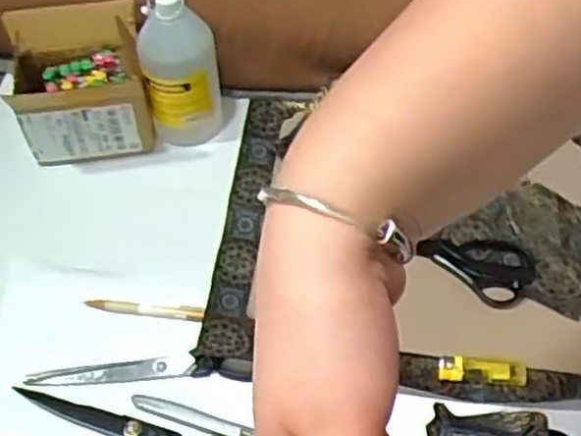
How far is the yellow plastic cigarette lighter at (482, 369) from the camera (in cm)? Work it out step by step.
Edge pixels: (437, 368), (527, 373)
Actual size ≈ 8.1 cm
Apparent size = sqrt((527 - 437)^2 + (373 - 368)^2) = 90 px
Focal length ≈ 760 px
Distance from the camera = focal length * actual size / apparent size = 760 * 8.1 / 90 = 68.4 cm
